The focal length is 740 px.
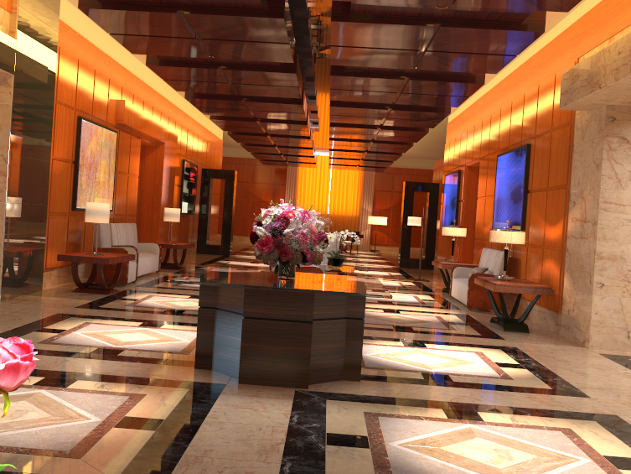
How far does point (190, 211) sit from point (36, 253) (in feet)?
36.2

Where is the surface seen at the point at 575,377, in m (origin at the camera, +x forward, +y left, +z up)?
(6.68, -2.29, -1.24)

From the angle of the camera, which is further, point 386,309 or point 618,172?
point 386,309

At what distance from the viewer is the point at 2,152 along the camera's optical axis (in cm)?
883

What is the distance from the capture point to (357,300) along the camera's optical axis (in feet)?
19.2

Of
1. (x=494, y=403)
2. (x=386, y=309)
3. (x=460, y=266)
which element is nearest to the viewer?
(x=494, y=403)

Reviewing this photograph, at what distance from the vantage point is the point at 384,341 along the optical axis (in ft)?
26.0

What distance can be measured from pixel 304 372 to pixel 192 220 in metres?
16.5

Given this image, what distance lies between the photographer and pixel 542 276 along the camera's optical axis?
33.6 ft

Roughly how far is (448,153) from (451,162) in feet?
1.79

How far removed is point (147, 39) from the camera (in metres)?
8.87

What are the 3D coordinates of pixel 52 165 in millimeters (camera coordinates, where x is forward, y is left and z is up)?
(10397, 3736, 1011)

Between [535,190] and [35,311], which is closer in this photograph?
[35,311]

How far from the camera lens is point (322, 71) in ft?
48.2

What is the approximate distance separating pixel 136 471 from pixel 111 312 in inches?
209

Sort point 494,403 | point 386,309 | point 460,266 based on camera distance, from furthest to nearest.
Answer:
point 460,266 > point 386,309 > point 494,403

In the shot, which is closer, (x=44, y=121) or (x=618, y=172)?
(x=618, y=172)

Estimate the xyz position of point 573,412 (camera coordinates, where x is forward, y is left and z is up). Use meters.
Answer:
(5.38, -1.83, -1.25)

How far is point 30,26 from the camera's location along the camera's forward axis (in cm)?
917

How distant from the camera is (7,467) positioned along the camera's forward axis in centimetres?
343

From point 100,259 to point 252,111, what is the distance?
19.5 ft

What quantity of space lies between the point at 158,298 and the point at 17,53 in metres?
3.69

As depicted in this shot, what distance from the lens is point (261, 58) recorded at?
9590 mm
